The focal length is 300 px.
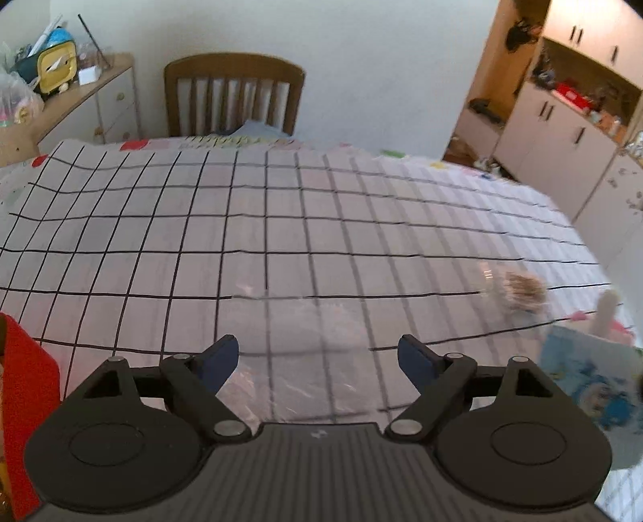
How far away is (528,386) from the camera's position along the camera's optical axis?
7.0cm

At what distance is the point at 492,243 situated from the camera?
1.098 feet

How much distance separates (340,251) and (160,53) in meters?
0.96

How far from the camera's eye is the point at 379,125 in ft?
3.59

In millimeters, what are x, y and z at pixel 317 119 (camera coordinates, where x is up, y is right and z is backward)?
(553, -5, -1029)

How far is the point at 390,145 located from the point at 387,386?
117.4cm

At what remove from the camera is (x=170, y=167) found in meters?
0.32

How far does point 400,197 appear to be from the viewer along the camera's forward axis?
1.168 feet

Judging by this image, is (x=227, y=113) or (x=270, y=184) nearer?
(x=270, y=184)

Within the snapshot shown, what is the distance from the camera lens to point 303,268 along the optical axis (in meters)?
0.26

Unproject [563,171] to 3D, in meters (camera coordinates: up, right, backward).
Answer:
(0.688, 1.754, -1.536)

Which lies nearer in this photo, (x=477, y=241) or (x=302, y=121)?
(x=477, y=241)

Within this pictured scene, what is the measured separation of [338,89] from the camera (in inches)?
37.42

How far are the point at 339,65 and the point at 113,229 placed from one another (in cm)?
95.8

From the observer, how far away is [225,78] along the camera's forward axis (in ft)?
2.52

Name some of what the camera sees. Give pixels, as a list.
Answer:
- clear plastic bag (306,353)

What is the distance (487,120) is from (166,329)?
116.51 inches

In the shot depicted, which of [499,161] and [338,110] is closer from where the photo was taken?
[338,110]
